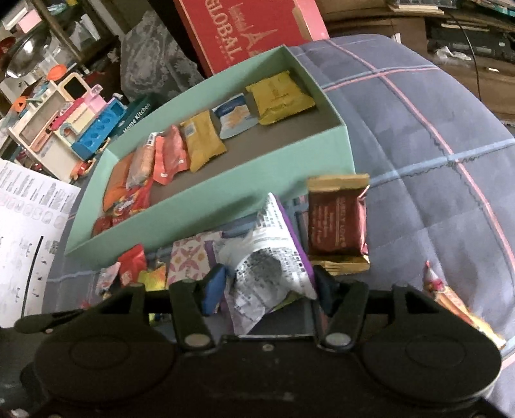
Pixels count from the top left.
<question>I'm curious how wide the brown chocolate pack is.
(a) 67 millimetres
(b) 43 millimetres</question>
<answer>b</answer>
